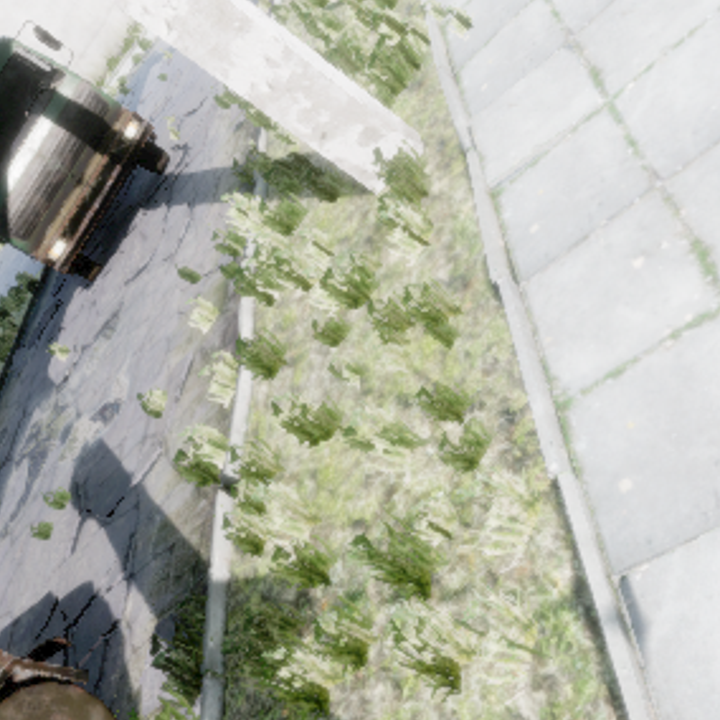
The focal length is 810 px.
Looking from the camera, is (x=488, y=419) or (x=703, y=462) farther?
(x=488, y=419)

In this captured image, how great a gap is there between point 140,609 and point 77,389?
5.67 m

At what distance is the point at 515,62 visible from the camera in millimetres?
6643

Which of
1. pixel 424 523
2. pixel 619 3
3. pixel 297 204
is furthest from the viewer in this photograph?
pixel 297 204

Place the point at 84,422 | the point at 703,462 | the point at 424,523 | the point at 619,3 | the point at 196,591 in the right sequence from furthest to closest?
the point at 84,422, the point at 196,591, the point at 619,3, the point at 424,523, the point at 703,462

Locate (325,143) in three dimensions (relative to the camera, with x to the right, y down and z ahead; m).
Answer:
(-0.33, -1.94, 7.00)

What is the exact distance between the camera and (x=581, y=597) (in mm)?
4003

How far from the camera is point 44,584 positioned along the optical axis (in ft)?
29.8

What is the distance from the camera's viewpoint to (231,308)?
8.81m

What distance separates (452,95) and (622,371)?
11.4 ft

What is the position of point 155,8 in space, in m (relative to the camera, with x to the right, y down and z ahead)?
(-1.63, -2.81, 6.01)

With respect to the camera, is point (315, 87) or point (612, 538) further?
point (315, 87)

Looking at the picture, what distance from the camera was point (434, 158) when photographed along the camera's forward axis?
692 cm

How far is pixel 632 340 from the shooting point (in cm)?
444

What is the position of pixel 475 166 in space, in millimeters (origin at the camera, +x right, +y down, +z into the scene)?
(826, -1481, 6092)

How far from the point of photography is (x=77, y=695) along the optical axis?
5880mm

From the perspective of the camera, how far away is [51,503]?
9.48 meters

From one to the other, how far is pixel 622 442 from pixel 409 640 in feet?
4.65

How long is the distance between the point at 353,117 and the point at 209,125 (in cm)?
747

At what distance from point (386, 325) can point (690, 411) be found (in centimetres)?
239

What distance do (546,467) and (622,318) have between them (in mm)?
934

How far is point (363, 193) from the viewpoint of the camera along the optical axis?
25.1 ft

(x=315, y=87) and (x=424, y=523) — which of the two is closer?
(x=424, y=523)
